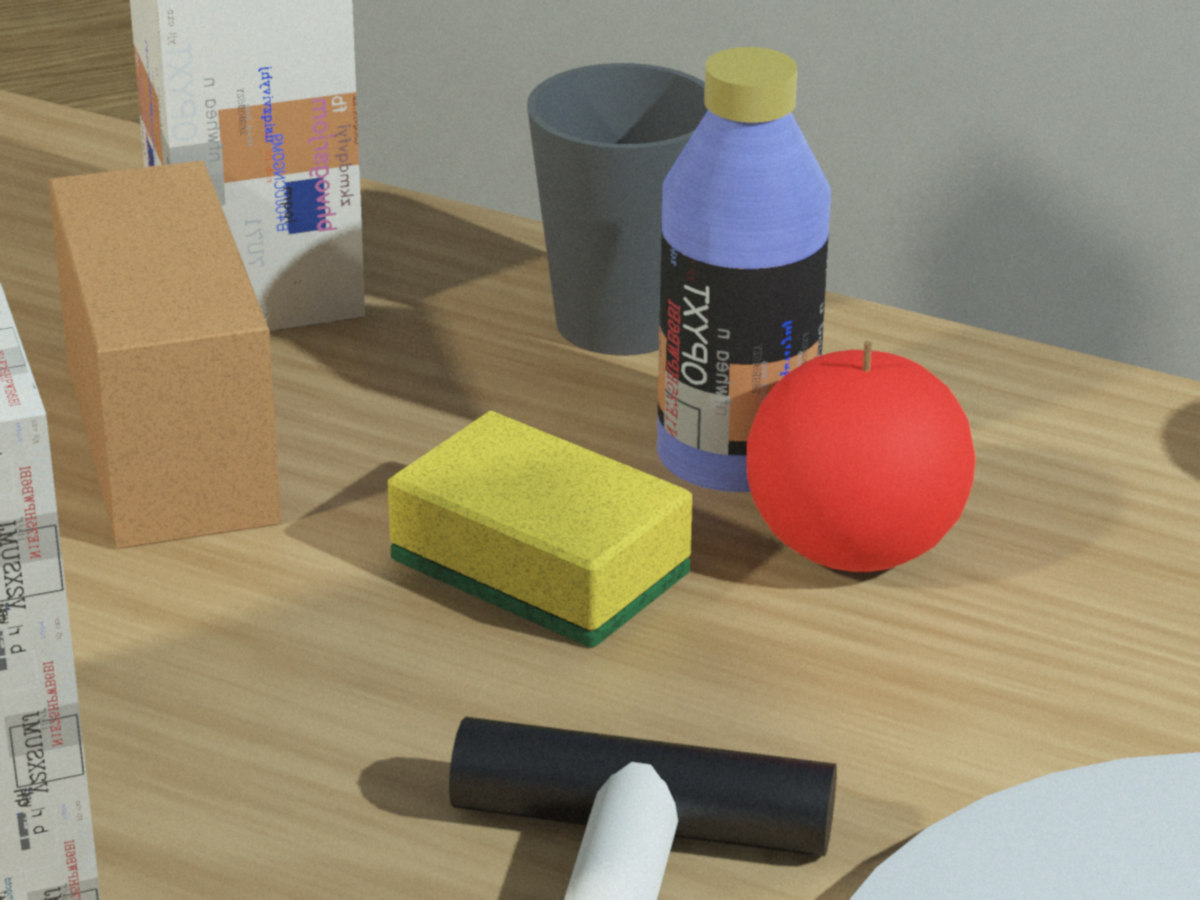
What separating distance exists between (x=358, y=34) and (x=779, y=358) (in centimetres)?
62.8

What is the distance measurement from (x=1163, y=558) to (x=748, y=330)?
0.158 meters

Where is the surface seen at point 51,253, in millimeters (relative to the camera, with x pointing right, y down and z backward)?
(-216, -77, -1140)

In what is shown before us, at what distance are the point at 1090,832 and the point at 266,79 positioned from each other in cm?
41.1

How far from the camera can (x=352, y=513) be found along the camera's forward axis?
38.82 inches

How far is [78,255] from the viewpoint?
978mm

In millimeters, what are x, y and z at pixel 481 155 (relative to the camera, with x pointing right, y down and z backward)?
(-63, -157, -1542)

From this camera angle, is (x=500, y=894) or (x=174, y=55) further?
(x=174, y=55)

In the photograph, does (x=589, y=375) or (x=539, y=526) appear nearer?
(x=539, y=526)

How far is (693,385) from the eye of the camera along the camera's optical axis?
982 mm

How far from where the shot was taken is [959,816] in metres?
0.826

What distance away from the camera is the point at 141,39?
41.75 inches

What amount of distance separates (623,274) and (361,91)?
53.9 centimetres

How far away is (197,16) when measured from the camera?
101.4 centimetres

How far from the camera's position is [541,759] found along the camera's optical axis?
835mm

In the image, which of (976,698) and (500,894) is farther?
(976,698)

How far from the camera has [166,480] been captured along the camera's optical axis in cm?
95.8
